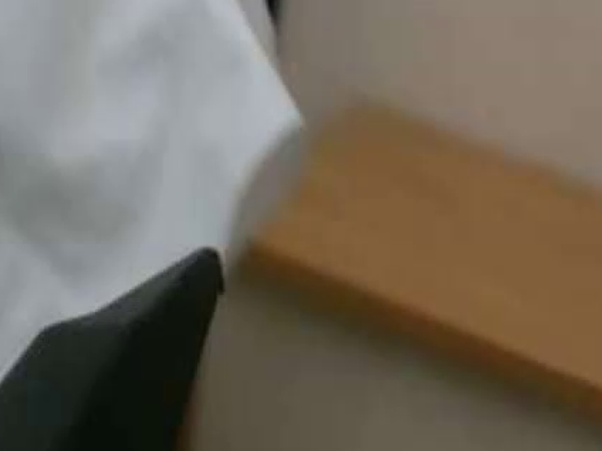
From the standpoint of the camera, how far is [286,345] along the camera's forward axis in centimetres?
41.6

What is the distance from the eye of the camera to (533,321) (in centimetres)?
38.0

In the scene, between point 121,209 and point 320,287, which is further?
point 320,287

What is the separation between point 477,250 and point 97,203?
30.8cm

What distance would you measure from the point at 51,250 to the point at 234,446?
0.278 metres

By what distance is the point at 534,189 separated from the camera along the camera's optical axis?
585mm

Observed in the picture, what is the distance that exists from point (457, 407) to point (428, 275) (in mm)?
61

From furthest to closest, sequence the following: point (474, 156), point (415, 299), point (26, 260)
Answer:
point (474, 156) > point (415, 299) > point (26, 260)

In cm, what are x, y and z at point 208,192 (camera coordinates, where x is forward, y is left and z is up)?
(18.5, 2.3, 0.6)

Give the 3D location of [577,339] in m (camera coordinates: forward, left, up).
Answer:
(0.375, -0.157, -0.049)

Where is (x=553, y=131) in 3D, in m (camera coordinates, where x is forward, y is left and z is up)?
(0.645, -0.244, 0.070)

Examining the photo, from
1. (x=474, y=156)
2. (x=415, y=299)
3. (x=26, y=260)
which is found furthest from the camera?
(x=474, y=156)

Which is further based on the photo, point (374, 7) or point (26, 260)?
point (374, 7)

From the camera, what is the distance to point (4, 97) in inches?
7.29

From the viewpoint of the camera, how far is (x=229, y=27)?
198 millimetres

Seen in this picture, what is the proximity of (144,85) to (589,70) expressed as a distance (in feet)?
1.746

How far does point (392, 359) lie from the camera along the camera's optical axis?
1.272 feet

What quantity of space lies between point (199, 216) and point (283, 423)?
262 millimetres

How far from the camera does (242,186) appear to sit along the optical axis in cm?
18.3

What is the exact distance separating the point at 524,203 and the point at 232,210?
418mm

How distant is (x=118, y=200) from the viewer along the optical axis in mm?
192

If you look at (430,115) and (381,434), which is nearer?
(381,434)

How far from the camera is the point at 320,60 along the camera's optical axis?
2.369 ft
